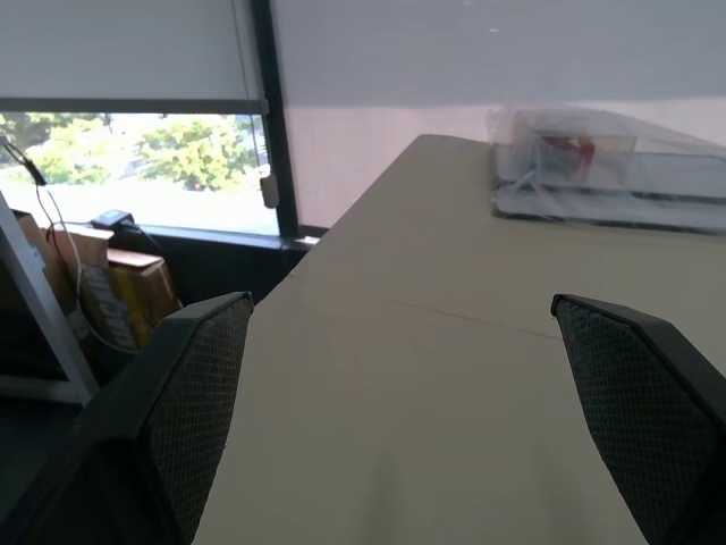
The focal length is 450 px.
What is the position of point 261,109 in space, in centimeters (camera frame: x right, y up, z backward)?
(-21.6, 35.2, -95.6)

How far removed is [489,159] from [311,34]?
0.483 metres

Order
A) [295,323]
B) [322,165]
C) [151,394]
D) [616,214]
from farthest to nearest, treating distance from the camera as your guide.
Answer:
[322,165]
[616,214]
[295,323]
[151,394]

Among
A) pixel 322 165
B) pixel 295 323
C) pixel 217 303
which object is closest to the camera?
pixel 217 303

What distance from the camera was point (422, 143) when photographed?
650 mm

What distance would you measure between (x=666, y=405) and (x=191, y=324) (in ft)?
0.246

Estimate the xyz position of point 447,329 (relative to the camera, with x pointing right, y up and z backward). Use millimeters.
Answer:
(58, -38, -312)

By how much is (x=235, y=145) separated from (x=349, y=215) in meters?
0.747

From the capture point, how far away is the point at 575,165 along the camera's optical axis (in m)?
0.505

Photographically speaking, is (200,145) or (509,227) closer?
(509,227)

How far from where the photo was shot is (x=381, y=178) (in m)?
0.546

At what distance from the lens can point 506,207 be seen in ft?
1.525

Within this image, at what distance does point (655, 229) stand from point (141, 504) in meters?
0.493

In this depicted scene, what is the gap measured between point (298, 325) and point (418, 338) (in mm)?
84

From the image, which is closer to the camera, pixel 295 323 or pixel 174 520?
pixel 174 520

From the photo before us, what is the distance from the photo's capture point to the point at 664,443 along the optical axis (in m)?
0.067

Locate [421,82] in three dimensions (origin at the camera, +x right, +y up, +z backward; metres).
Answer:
(0.108, 0.356, -0.828)

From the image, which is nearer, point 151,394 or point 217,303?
point 151,394

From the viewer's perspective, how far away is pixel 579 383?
94mm

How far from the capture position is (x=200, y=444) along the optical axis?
71mm

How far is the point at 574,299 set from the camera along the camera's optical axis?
3.76 inches

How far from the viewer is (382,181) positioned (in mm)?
540

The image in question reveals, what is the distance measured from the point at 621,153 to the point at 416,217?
0.851 feet
